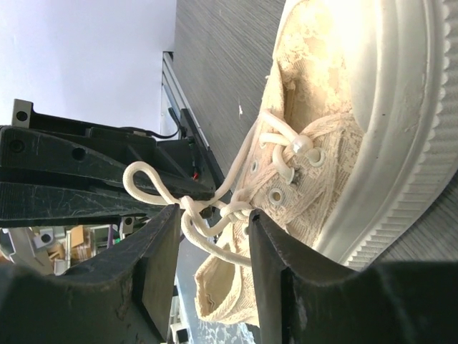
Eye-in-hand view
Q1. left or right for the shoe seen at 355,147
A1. right

